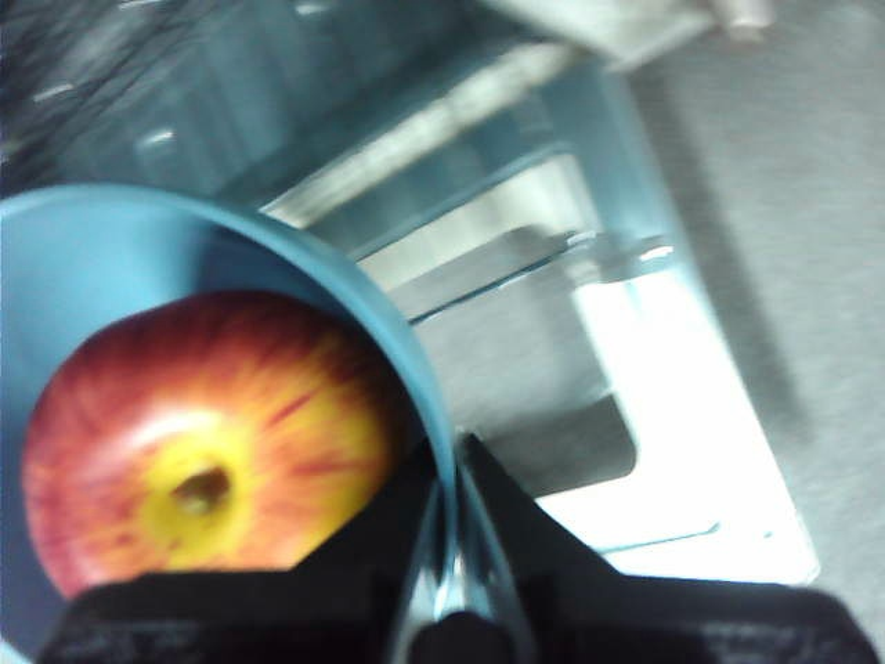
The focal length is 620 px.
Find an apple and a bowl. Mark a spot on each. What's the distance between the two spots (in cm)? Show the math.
Apple: at (209, 464), depth ≈ 11.3 cm
Bowl: at (394, 347), depth ≈ 9.9 cm
Gap across the image ≈ 4.1 cm
Depth gap = 11.3 - 9.9 = 1.4 cm
Total distance = √(gap across the image² + depth gap²) = √(4.1² + 1.4²) = 4.3 cm
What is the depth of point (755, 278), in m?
0.214
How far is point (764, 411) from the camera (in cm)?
22.2
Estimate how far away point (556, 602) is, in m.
0.058
